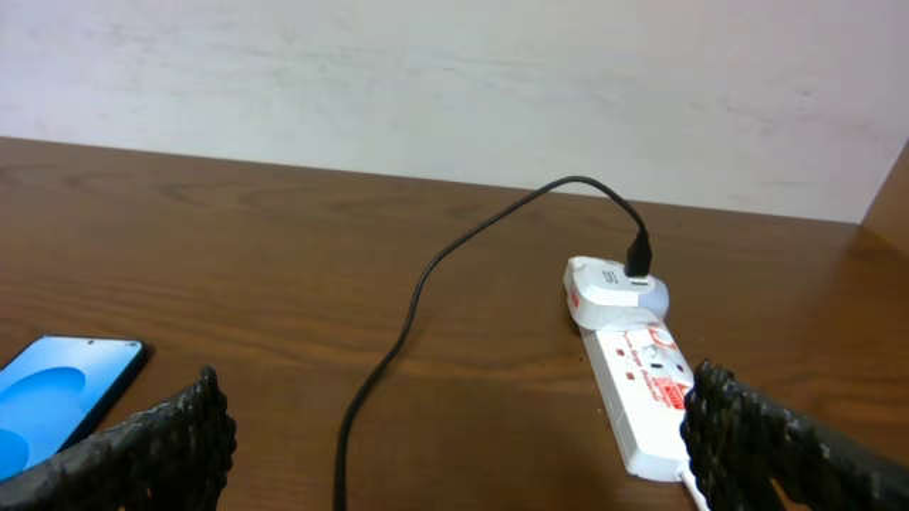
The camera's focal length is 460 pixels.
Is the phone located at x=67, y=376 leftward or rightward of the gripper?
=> left
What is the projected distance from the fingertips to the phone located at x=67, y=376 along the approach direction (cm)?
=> 15.1 cm
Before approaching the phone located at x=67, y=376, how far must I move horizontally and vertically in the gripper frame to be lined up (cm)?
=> left: 23.7 cm, down: 11.5 cm
